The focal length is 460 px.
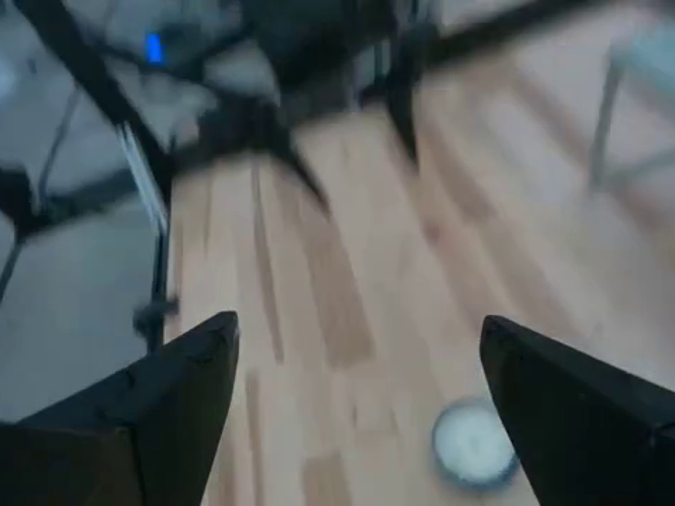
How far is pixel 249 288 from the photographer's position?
20.36 inches

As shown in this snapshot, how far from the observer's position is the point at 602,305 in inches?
15.35

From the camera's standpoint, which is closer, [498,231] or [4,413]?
[498,231]

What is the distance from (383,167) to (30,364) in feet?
5.940

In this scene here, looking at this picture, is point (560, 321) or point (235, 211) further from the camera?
point (235, 211)

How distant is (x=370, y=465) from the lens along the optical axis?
36.4 centimetres

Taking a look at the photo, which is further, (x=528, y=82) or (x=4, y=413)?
(x=4, y=413)

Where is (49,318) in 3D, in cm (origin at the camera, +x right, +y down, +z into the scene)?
(-121.5, 27.6, 186.4)

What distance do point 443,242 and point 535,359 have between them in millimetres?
400

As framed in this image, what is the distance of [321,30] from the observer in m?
0.306

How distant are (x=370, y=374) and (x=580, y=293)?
0.640 feet

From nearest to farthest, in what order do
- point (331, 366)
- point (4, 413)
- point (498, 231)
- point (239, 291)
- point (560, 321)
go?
point (560, 321) < point (331, 366) < point (498, 231) < point (239, 291) < point (4, 413)

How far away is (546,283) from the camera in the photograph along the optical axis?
0.417m

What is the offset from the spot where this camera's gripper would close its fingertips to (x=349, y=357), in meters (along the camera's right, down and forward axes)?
(0.005, 0.079, 0.320)

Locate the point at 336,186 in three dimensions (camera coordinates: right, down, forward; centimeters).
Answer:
(-0.2, -8.4, 58.0)

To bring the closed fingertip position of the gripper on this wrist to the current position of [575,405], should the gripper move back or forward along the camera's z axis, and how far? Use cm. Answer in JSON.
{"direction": "back", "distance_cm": 3.5}

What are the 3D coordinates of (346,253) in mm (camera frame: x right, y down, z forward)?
(9, 1, 507)

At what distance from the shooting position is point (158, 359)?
0.077 meters

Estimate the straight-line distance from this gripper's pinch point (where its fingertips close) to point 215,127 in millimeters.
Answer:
265

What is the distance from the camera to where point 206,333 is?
3.54 inches

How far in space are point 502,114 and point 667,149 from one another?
0.175m

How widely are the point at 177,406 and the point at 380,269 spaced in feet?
1.366

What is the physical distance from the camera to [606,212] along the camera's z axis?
0.442 m

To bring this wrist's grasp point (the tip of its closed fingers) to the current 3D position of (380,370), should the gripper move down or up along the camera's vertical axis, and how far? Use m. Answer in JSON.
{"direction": "down", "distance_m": 0.087}

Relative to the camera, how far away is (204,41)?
0.823m

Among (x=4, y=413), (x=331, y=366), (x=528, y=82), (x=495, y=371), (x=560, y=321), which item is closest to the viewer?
(x=495, y=371)

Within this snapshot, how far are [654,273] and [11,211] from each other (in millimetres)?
828
